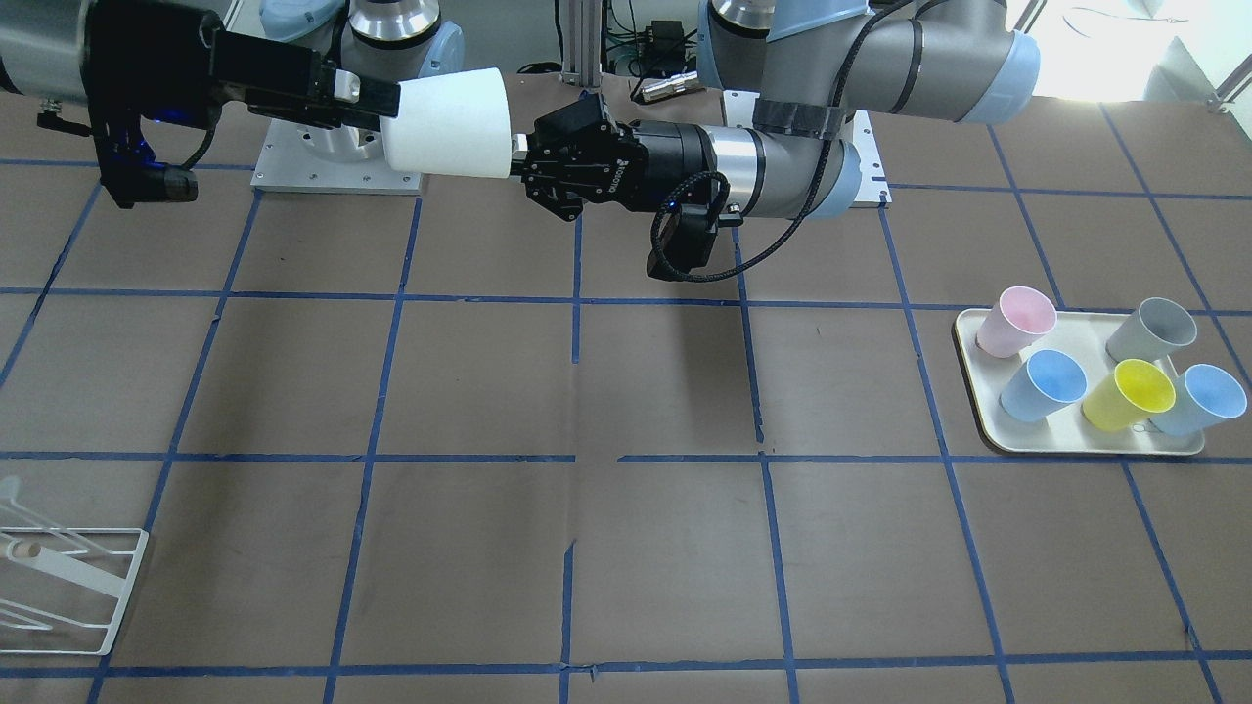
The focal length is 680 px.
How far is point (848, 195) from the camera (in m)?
0.61
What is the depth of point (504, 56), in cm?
227.6
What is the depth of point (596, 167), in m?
0.54
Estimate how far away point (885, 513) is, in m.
0.83
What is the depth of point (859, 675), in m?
0.74
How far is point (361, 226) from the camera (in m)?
1.02
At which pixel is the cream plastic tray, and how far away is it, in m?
(1067, 393), 0.869 m
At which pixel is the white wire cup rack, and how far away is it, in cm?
(65, 590), 74.4 cm
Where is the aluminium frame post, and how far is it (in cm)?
(582, 20), 109.2 cm
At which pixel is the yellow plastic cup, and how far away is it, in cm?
(1134, 390), 88.4 cm
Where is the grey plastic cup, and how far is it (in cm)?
(1157, 329), 92.5 cm
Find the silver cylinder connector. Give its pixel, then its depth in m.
(680, 83), 1.187 m
